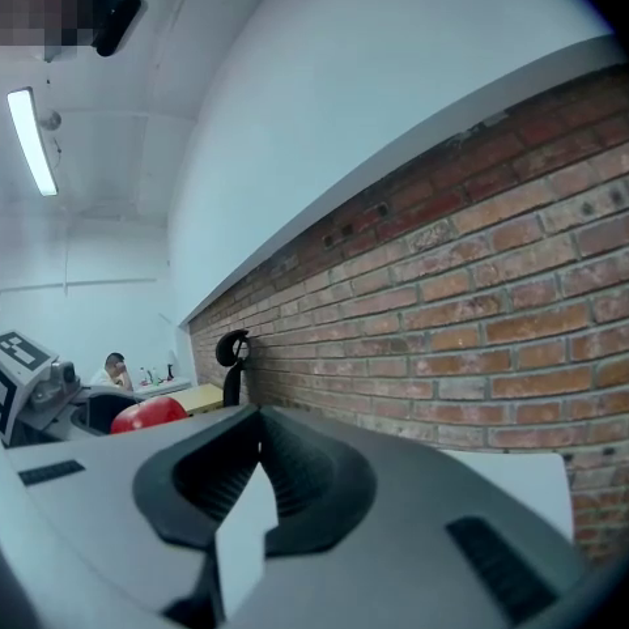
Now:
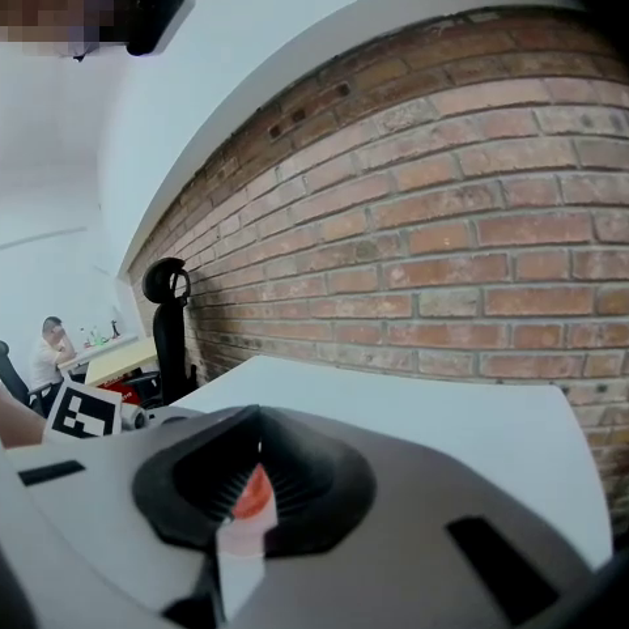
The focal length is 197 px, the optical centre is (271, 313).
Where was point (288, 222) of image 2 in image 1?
[337, 316]
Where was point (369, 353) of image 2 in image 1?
[399, 426]
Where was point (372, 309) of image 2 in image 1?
[402, 391]
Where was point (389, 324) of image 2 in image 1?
[415, 404]
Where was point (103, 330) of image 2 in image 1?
[160, 371]
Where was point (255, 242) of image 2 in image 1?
[310, 326]
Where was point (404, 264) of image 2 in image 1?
[427, 358]
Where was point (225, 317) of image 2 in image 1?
[279, 381]
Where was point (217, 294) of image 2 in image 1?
[274, 361]
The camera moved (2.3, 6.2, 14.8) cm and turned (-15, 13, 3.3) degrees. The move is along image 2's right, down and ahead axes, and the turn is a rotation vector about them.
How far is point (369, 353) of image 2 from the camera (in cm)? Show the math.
Match in image 1: (399, 426)
Lens distortion: too large to triangulate
Estimated depth ≈ 40.7 cm
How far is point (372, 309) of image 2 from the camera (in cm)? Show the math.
Match in image 1: (402, 391)
Lens distortion: too large to triangulate
Estimated depth ≈ 37.9 cm
